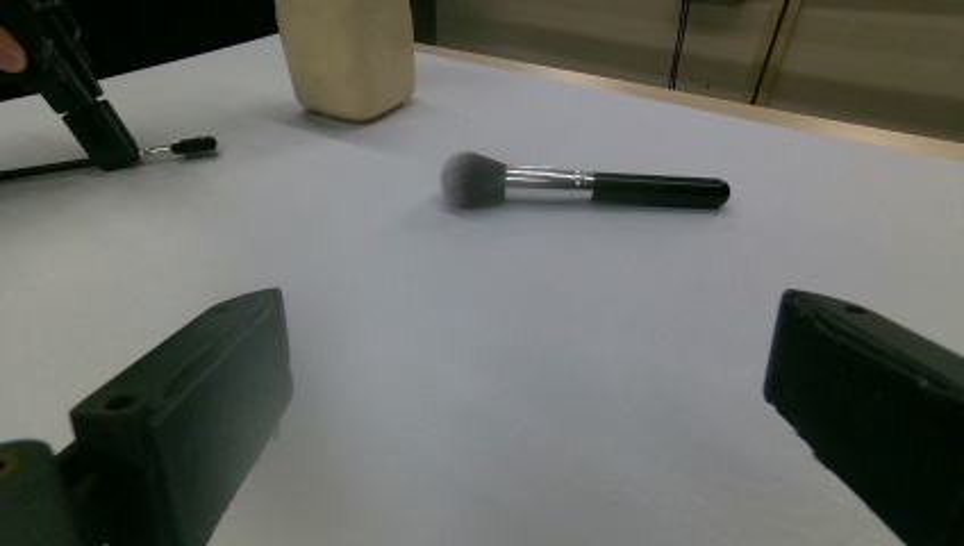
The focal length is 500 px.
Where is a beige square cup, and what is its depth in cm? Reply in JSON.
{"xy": [344, 51], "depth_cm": 34.7}
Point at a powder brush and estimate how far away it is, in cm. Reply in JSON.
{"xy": [580, 185], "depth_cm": 28.3}
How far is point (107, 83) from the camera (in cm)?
47.8
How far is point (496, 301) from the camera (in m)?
0.227
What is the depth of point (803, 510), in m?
0.150
